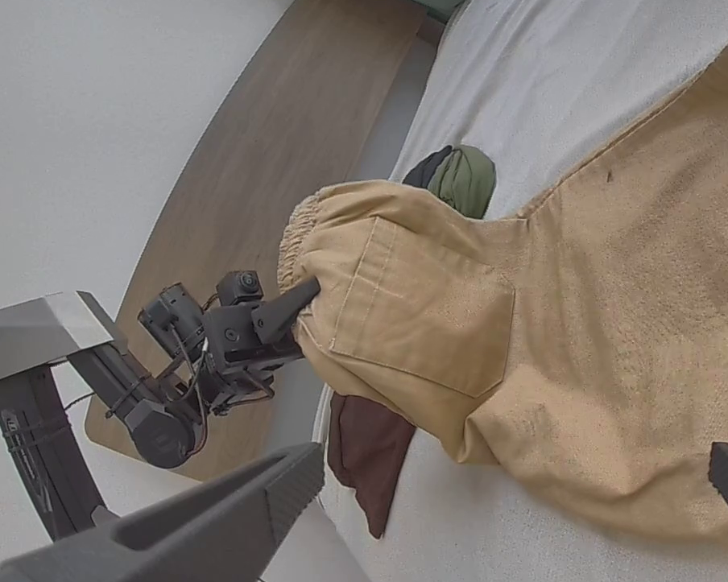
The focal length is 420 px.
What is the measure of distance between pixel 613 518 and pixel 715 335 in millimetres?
111

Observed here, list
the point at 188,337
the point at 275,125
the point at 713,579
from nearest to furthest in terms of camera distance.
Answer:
the point at 713,579, the point at 188,337, the point at 275,125

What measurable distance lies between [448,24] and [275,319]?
1.223 metres

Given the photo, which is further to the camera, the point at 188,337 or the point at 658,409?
the point at 188,337

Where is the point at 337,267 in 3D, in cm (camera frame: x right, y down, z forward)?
(-2.0, -1.7, 31.0)

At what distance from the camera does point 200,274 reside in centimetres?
98.8

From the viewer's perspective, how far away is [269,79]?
1.096 meters

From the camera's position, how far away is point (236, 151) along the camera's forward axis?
41.31 inches

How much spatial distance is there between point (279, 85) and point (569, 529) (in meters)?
1.185

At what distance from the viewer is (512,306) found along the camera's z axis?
12.92 inches

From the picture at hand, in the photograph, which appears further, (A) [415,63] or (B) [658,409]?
(A) [415,63]

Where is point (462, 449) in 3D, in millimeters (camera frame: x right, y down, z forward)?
(67, 119, 299)

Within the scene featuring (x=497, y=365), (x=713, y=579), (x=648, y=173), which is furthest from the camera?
(x=497, y=365)

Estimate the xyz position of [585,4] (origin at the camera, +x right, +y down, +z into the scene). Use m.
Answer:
(0.242, -0.346, 0.377)

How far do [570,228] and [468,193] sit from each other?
0.195m

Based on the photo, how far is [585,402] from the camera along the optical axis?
23.1 centimetres

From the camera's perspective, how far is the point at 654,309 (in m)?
0.197

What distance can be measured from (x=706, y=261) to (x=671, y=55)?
0.178 meters

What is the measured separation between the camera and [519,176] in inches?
16.13

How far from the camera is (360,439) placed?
0.546m

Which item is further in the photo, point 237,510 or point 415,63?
point 415,63

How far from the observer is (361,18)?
1185 millimetres

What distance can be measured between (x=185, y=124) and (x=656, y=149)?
3.704ft
